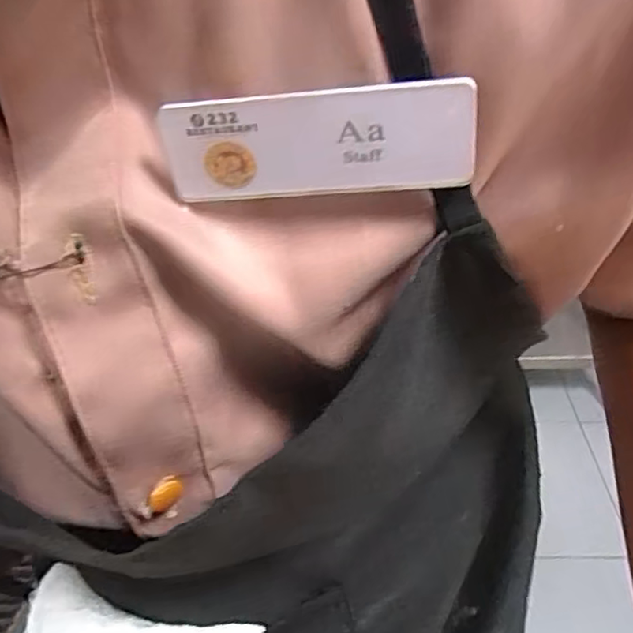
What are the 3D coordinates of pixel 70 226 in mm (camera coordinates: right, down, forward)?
(-62, -23, 154)

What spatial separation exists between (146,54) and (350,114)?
2.15 inches

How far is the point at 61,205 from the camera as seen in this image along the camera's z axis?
0.509 feet

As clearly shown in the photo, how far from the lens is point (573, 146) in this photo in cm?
15.1

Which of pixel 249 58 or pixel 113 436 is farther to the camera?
pixel 113 436

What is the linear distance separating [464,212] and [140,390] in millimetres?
101

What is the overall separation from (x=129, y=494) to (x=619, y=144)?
0.169 m

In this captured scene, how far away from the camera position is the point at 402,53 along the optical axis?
13.5 centimetres

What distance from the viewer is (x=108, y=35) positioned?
147 mm

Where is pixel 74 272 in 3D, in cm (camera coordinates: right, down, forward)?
(-6.3, -1.1, 15.8)

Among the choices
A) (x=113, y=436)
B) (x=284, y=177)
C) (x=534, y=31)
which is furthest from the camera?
(x=113, y=436)

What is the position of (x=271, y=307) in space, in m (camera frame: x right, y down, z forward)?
(-0.012, -0.003, 0.164)

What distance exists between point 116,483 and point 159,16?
0.130 m

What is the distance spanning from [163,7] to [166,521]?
0.504ft

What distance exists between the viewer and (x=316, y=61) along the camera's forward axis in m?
0.140

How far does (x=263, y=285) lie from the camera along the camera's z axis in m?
0.163

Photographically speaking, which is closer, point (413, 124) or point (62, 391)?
point (413, 124)

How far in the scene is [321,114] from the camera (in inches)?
5.54

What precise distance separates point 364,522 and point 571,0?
230 millimetres

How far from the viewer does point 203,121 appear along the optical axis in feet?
0.475

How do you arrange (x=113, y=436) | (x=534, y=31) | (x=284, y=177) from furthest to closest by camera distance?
1. (x=113, y=436)
2. (x=284, y=177)
3. (x=534, y=31)

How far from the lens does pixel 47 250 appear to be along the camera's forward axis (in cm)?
15.5
